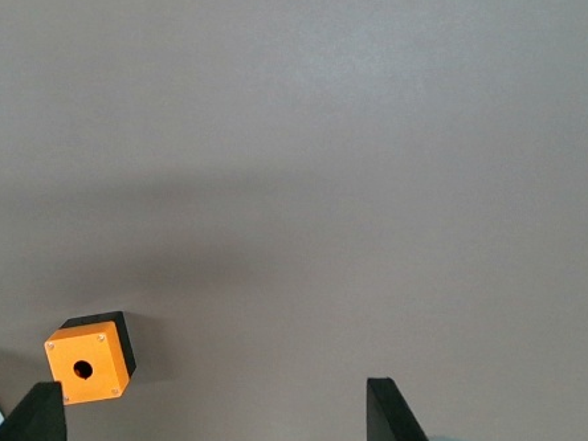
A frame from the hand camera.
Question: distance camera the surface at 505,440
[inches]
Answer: 25.7

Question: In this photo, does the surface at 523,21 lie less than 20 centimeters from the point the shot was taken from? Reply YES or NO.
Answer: NO

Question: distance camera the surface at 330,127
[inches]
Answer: 22.1

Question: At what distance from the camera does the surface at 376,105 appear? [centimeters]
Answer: 55.8

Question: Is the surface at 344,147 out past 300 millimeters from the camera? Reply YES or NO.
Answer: YES

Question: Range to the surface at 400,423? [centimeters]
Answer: 12.6

